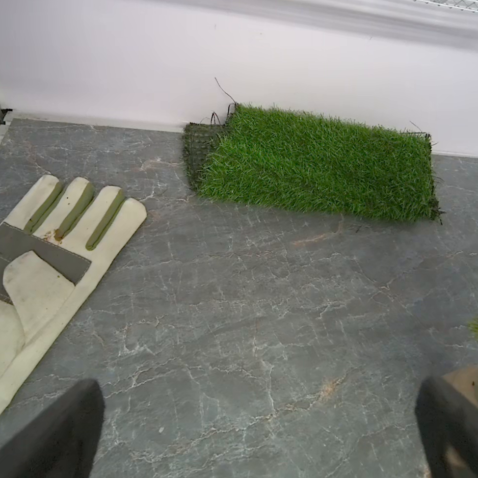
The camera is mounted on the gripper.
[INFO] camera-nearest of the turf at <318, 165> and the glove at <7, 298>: the glove
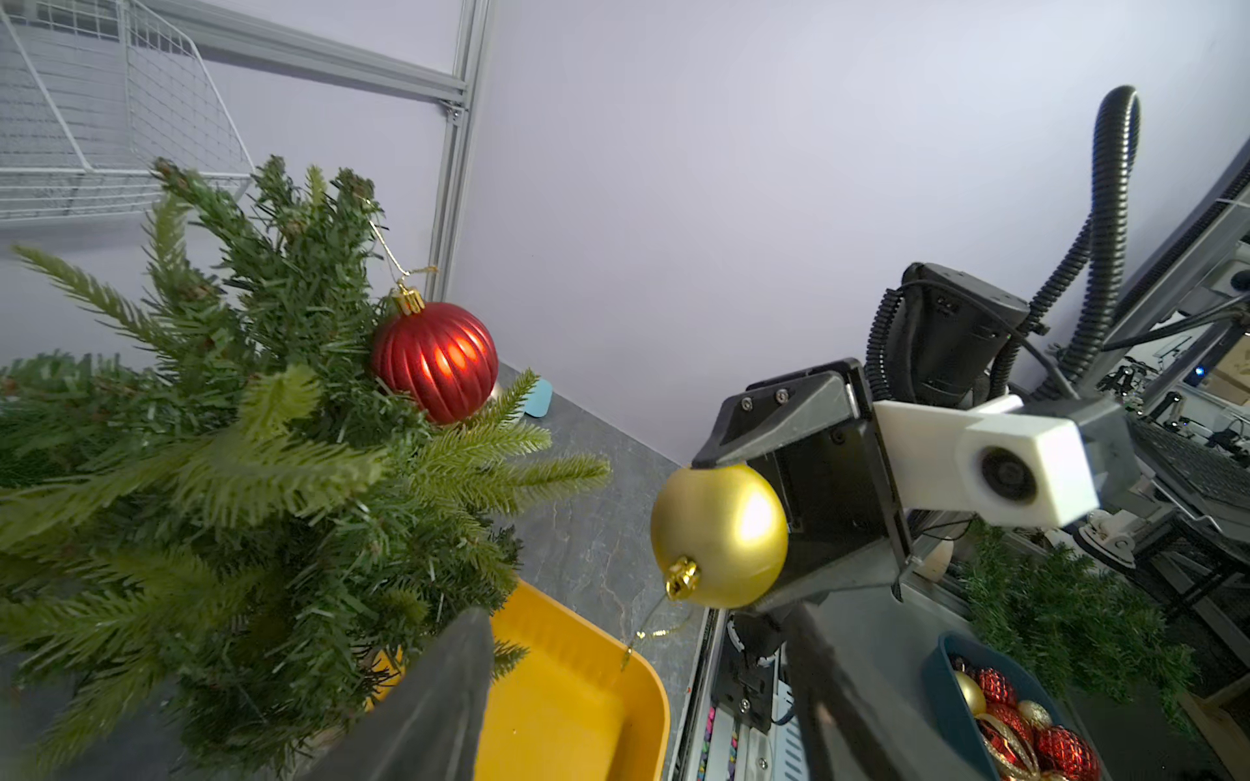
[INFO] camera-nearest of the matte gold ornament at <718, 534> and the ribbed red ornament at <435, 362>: the matte gold ornament
